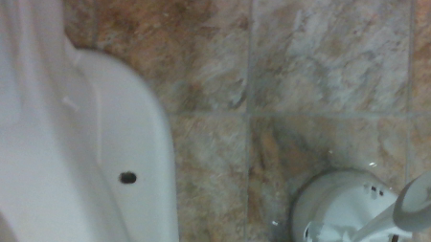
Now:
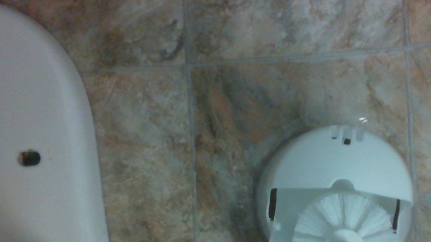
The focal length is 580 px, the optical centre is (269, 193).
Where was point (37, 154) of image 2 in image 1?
[134, 175]
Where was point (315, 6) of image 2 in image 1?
[345, 77]
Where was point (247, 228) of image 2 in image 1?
[283, 238]
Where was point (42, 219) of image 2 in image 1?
[133, 223]
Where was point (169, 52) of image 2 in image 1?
[234, 102]
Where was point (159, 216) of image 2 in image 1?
[218, 225]
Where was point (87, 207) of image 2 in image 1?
[167, 216]
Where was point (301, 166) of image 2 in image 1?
[345, 210]
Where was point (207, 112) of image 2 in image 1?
[259, 150]
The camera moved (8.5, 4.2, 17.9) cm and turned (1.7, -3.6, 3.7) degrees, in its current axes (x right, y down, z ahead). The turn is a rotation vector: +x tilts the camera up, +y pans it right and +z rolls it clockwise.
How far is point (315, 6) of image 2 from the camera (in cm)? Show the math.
In image 1: (345, 77)
Lens distortion: small
Without the rotation = (345, 77) rotated by (-1.7, 3.6, -3.7) degrees = (375, 88)
Parallax in y = 88 − 6 = 82 px
Pixels from centre = 88 − 193 = -105 px
Depth = (focal length × move down − pixels from centre × move ahead) ÷ parallax = (580 × 4.2 − (-105) × 17.9) ÷ 82 = (2436 − (-1879.5)) ÷ 82 = 4315.5 ÷ 82 = 52.6 cm
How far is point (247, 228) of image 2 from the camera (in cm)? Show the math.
In image 1: (283, 238)
Lens distortion: small
Without the rotation = (283, 238) rotated by (-1.7, 3.6, -3.7) degrees = (323, 253)
Parallax in x = 323 − 247 = 76 px
Pixels from centre = 323 − 269 = 54 px
Depth = (focal length × move right − pixels from centre × move ahead) ÷ parallax = (580 × 8.5 − 54 × 17.9) ÷ 76 = (4930 − 966.6) ÷ 76 = 3963.4 ÷ 76 = 52.1 cm
